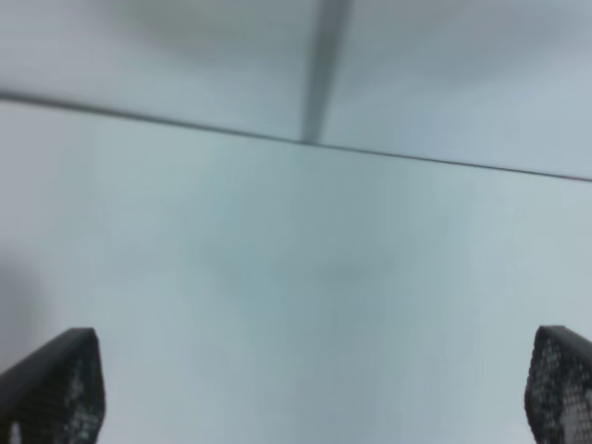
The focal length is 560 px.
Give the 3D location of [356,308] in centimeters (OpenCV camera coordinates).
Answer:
(3.4, 4.9, 32.5)

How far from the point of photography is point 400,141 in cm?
33.2

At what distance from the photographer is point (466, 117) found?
12.37 inches

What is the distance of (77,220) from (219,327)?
0.339ft

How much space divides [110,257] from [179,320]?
0.05 metres

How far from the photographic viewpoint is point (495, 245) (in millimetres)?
332

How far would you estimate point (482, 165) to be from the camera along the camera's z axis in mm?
339

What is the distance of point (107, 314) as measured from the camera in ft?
1.05

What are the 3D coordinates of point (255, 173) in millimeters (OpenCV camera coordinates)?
(-25, -29, 336)

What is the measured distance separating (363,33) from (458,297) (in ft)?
0.52

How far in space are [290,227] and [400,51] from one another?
0.12 metres

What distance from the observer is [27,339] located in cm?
31.8

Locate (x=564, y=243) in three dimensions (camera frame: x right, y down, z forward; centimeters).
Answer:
(15.6, 1.2, 33.3)

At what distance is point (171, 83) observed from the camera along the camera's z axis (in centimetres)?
31.2

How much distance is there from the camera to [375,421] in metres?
0.32

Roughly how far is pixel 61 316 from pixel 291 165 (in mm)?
157

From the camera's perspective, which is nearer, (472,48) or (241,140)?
(472,48)

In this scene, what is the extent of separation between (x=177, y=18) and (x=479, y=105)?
0.533 feet

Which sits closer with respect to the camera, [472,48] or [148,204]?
[472,48]

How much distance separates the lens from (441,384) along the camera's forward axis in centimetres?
31.9
